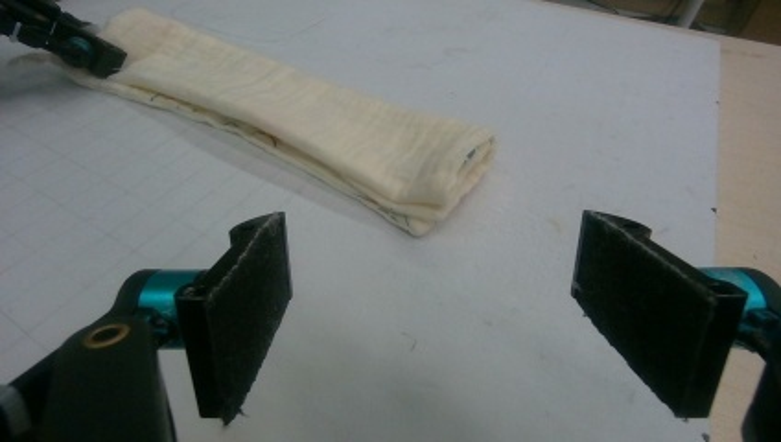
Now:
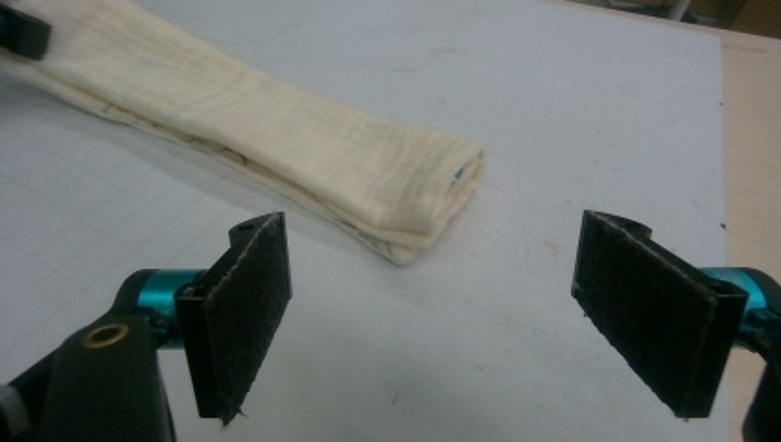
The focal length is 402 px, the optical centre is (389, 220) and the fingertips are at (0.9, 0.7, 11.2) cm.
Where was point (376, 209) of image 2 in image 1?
[394, 185]
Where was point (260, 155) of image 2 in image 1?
[290, 135]
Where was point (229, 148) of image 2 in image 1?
[261, 130]
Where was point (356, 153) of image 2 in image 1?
[377, 137]
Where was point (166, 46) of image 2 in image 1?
[212, 53]
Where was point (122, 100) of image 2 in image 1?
[167, 87]
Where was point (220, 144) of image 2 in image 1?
[253, 126]
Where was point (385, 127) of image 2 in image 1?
[404, 115]
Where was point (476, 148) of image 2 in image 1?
[487, 133]
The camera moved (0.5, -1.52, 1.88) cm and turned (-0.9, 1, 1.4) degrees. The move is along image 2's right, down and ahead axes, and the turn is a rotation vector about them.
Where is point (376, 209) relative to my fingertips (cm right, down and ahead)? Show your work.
Same point in image 1: (394, 185)
Lens distortion: small
With the camera's turn undone = (394, 185) rotated by (0.9, -1, -1.4) degrees = (386, 179)
Parallax in y = 179 - 209 = -30 px
Pixels from centre = 179 - 220 = -41 px
Depth = (focal length * move down - pixels from centre * move ahead) / parallax = (402 * (-1.52) - (-41) * 1.88) / (-30) = (-611.04 - (-77.08)) / (-30) = -533.96 / (-30) = 17.8 cm
Right of the camera = (x - centre x) * depth / focal length = (376 - 389) * 17.8 / 402 = -0.6 cm
Down from the camera = (y - centre y) * depth / focal length = (209 - 220) * 17.8 / 402 = -0.5 cm
From the fingertips = (right, down, depth) - fingertips = (-0.6, -0.5, 17.8) - (0.9, 0.7, 11.2) = (-1.5, -1.2, 6.6) cm
If I closed now, would that point be between the fingertips? no
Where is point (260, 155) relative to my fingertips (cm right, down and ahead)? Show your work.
Same point in image 1: (290, 135)
Lens distortion: small
With the camera's turn undone = (290, 135) rotated by (0.9, -1, -1.4) degrees = (280, 131)
Parallax in y = 131 - 155 = -24 px
Pixels from centre = 131 - 220 = -89 px
Depth = (focal length * move down - pixels from centre * move ahead) / parallax = (402 * (-1.52) - (-89) * 1.88) / (-24) = (-611.04 - (-167.32)) / (-24) = -443.72 / (-24) = 18.5 cm
Right of the camera = (x - centre x) * depth / focal length = (260 - 389) * 18.5 / 402 = -5.9 cm
Down from the camera = (y - centre y) * depth / focal length = (155 - 220) * 18.5 / 402 = -3.0 cm
From the fingertips = (right, down, depth) - fingertips = (-5.9, -3.0, 18.5) - (0.9, 0.7, 11.2) = (-6.8, -3.7, 7.3) cm
If I closed now, would that point be between the fingertips? no
